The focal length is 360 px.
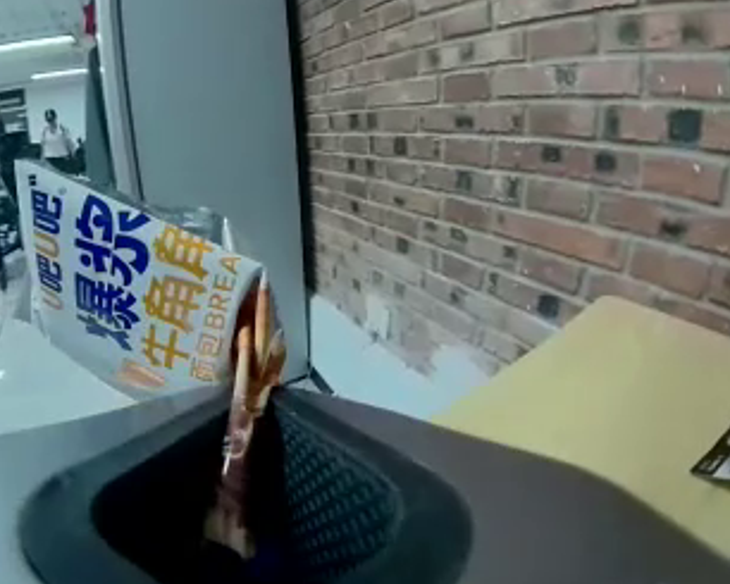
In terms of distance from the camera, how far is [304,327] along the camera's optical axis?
1.365 m

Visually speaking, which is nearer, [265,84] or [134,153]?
[134,153]

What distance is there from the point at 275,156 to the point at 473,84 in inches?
25.31

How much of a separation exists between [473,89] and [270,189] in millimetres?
679

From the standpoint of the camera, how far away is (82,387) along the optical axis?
125.0cm

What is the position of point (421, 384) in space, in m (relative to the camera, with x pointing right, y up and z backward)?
(0.144, -0.235, -0.956)

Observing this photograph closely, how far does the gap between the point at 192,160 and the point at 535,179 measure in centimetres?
82.7

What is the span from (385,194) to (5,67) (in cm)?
454.6

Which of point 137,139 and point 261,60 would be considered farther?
point 261,60

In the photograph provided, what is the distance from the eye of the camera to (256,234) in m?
1.086

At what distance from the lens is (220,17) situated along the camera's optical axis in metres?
0.741

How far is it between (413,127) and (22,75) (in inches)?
174.48

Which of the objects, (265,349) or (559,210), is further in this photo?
(559,210)

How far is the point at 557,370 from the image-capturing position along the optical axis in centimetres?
39.4

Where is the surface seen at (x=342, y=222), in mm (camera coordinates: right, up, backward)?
(-64, 205, -1079)

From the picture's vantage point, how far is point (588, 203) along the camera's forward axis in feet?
1.696

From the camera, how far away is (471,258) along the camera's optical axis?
0.735 meters

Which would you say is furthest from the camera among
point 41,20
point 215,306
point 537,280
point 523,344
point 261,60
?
point 41,20

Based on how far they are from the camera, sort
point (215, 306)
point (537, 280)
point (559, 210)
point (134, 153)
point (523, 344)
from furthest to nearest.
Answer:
point (134, 153) > point (523, 344) > point (537, 280) > point (559, 210) > point (215, 306)

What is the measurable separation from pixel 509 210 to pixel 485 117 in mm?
167

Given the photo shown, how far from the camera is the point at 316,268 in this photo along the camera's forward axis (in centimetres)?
131.1

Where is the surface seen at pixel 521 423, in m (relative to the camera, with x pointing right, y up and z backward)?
(0.142, -0.119, -0.333)

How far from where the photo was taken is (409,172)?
2.607ft
